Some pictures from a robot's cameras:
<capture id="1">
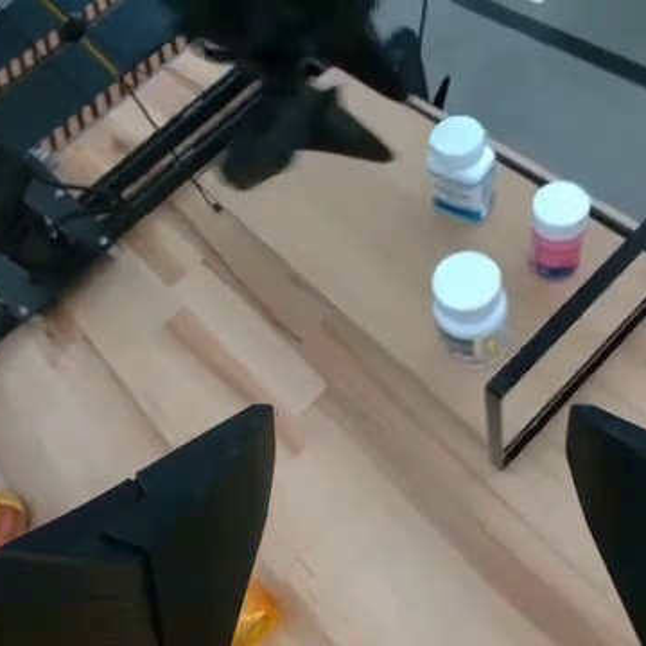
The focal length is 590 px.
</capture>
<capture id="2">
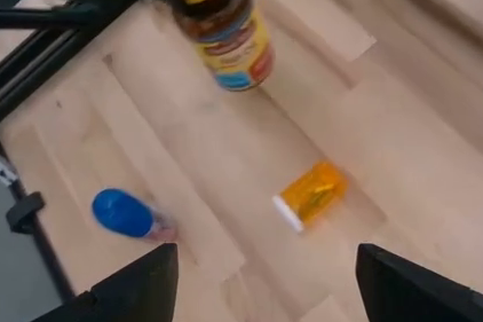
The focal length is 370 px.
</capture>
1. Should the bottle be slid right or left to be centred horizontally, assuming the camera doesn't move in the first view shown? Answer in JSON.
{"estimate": "left"}
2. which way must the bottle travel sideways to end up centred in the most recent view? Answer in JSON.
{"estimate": "right"}
